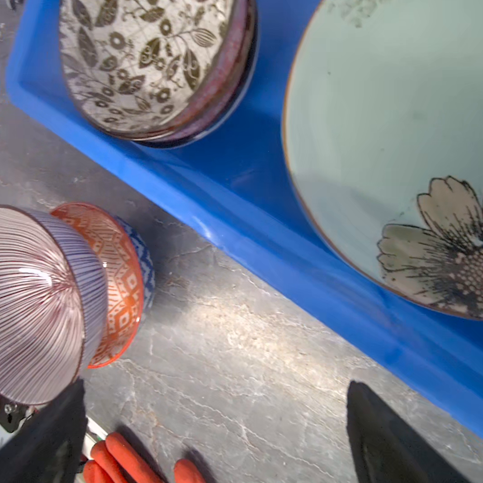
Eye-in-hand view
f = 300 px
Would turning the camera left swing it toward or away from the leaf bowl at 147,45?
toward
Splitting the photo down the middle, which half would be safe to throw away if the part of the leaf bowl at 147,45 is needed, left or right?
right
